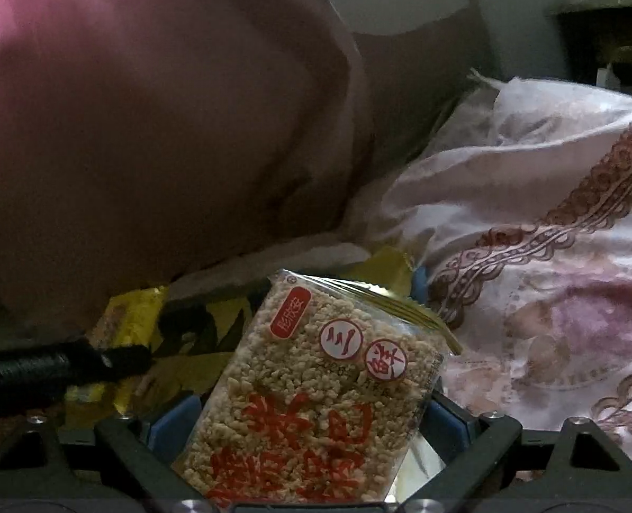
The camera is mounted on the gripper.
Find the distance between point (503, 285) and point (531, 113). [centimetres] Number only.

24.4

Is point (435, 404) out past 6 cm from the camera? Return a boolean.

true

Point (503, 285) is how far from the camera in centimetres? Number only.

28.2

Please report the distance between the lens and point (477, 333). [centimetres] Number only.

28.4

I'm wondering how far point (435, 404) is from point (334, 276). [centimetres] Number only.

28.7

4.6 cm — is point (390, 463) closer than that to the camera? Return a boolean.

false

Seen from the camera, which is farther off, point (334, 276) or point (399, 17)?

point (399, 17)

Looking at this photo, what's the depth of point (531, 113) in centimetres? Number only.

39.1

